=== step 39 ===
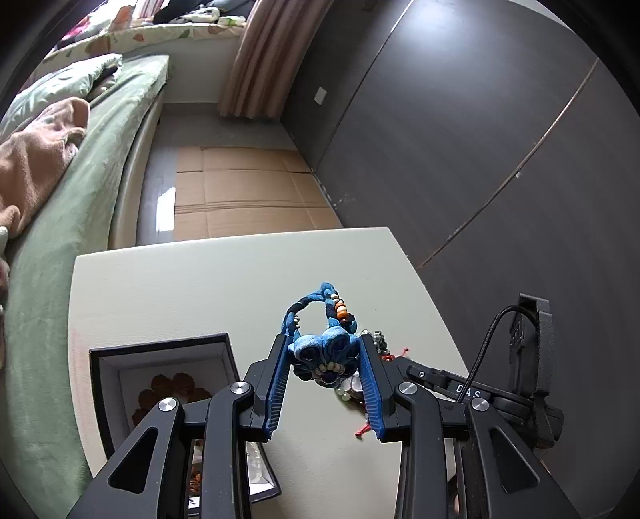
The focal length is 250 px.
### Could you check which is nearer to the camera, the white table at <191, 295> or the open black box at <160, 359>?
The open black box, I think.

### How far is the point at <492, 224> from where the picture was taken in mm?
The point at <492, 224> sits about 513 millimetres away.

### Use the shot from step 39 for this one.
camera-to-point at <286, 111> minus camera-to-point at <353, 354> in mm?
1256 millimetres more distance.

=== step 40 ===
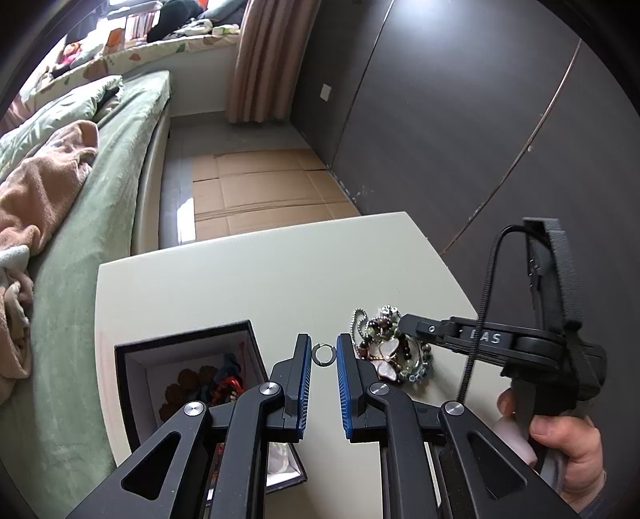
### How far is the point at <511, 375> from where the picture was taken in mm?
Approximately 113 millimetres.

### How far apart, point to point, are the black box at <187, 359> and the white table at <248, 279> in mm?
Around 103 millimetres.

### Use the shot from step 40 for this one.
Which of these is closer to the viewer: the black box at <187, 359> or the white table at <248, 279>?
The black box sits closer.

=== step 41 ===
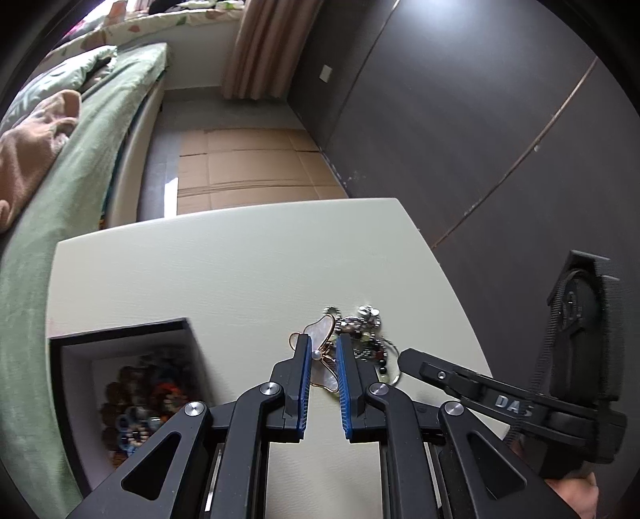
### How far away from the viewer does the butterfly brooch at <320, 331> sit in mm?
141 millimetres.

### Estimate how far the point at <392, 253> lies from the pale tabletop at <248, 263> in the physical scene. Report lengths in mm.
Around 159 millimetres, point to point.

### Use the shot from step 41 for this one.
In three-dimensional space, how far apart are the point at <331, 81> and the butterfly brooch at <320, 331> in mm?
It's about 1253 millimetres.

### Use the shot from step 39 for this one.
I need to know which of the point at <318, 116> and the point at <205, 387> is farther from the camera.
My answer is the point at <318, 116>.

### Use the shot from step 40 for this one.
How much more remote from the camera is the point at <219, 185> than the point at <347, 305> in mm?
That's about 709 millimetres.

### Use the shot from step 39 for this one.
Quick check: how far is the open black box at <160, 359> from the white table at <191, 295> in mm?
Close to 81 millimetres.

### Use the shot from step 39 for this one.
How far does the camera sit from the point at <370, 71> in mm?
About 737 millimetres from the camera.

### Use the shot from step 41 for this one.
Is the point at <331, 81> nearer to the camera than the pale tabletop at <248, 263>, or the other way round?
It's the pale tabletop at <248, 263>.

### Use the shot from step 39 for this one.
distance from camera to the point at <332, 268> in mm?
It's roughly 296 millimetres from the lens.

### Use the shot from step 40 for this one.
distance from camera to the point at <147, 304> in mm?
196 millimetres.

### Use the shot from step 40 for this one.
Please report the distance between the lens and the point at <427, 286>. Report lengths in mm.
296 millimetres from the camera.

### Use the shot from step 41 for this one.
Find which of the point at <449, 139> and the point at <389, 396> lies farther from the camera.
The point at <449, 139> is further away.

